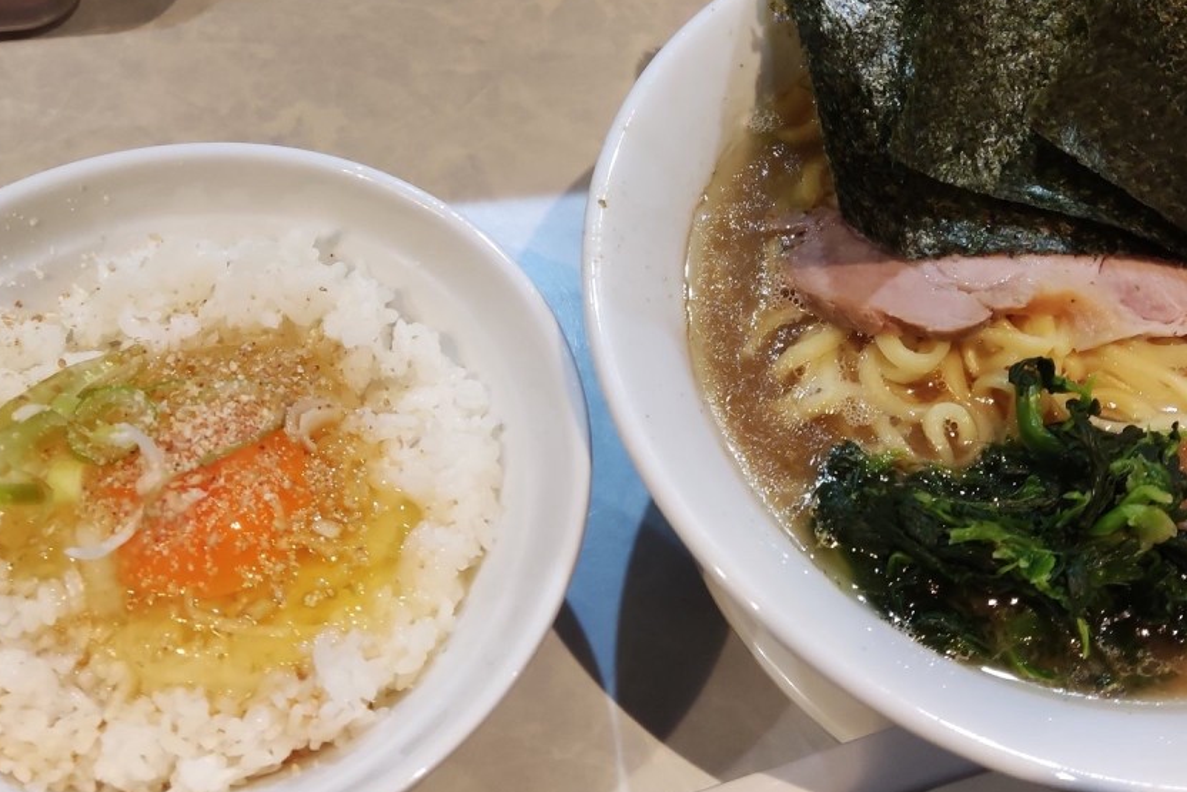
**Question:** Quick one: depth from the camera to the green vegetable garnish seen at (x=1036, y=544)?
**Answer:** The green vegetable garnish seen at (x=1036, y=544) sits about 12.3 in away.

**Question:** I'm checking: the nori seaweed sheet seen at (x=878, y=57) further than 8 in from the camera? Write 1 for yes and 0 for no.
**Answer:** 1

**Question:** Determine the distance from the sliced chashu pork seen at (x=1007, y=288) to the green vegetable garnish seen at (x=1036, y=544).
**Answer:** My estimate is 2.4 in.

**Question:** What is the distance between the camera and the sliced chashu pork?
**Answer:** I'd estimate 13.8 in.

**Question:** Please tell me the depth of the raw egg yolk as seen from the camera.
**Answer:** It's about 12.8 in away.

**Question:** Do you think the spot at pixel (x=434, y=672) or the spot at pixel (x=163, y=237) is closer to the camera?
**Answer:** The closer one is the spot at pixel (x=434, y=672).

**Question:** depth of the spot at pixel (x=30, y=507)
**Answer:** Maybe 12.8 in.

